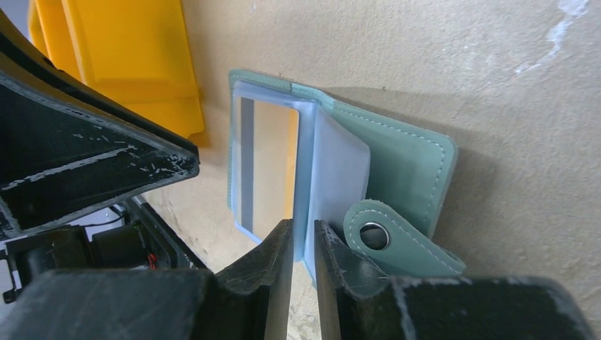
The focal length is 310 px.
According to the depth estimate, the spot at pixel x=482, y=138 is 10.5 centimetres from the camera.
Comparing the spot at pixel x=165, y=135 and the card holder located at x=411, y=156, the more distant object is the spot at pixel x=165, y=135.
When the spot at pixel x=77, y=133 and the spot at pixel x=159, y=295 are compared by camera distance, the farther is the spot at pixel x=77, y=133.
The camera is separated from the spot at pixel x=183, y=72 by 24.1 centimetres.
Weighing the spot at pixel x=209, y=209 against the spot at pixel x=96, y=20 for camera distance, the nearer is the spot at pixel x=96, y=20.
